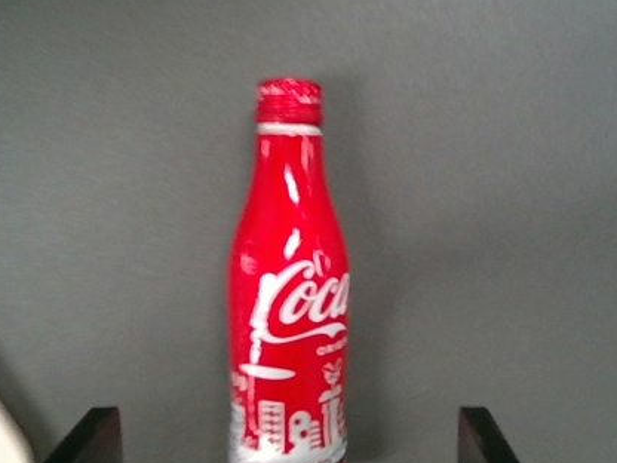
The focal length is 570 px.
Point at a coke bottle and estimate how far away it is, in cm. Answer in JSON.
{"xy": [288, 327], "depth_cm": 22.3}
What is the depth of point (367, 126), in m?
0.27
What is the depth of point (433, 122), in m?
0.27
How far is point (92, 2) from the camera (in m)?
0.26
